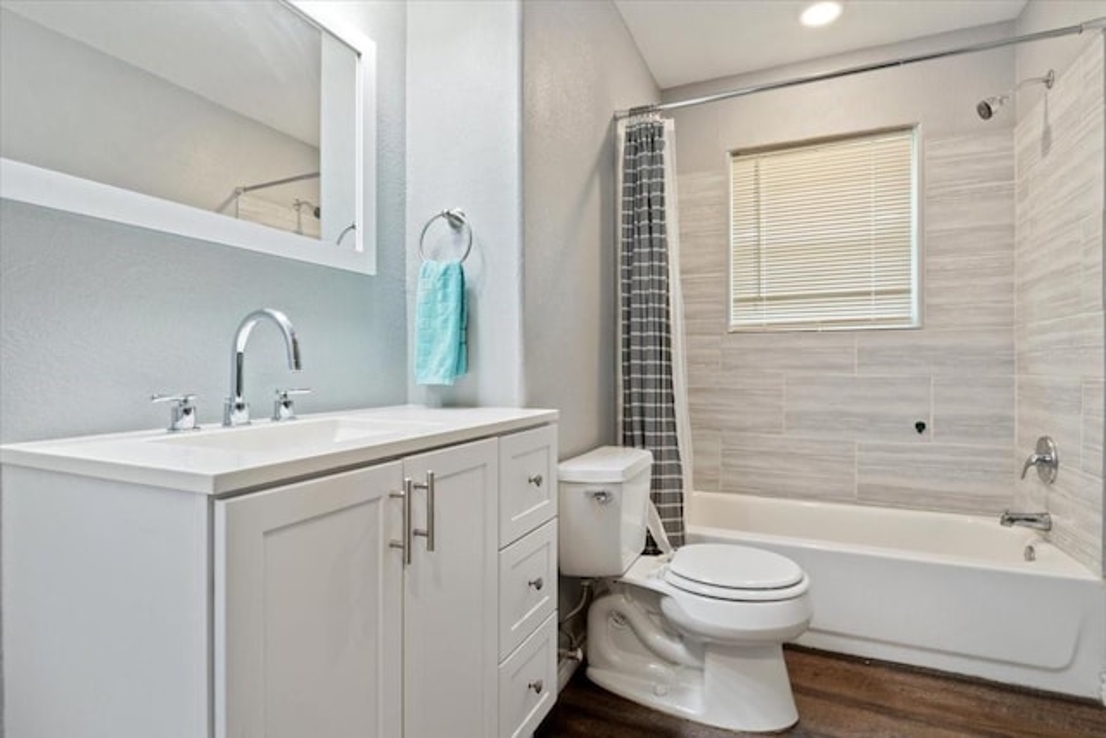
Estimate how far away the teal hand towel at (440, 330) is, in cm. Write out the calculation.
Endpoints: (441, 260), (440, 385)
Actual size ≈ 37.2 cm
Size in pixels = √((441 - 440)² + (385 - 260)²) = 125 px
Focal length ≈ 580 px
Distance from the camera = focal length × actual size / size in pixels = 580 × 37.2 / 125 = 172.6 cm
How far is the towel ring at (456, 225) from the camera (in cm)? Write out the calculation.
Endpoints: (418, 237), (473, 237)
Actual size ≈ 17.1 cm
Size in pixels = 473 - 418 = 55 px
Distance from the camera = focal length × actual size / size in pixels = 580 × 17.1 / 55 = 180.3 cm
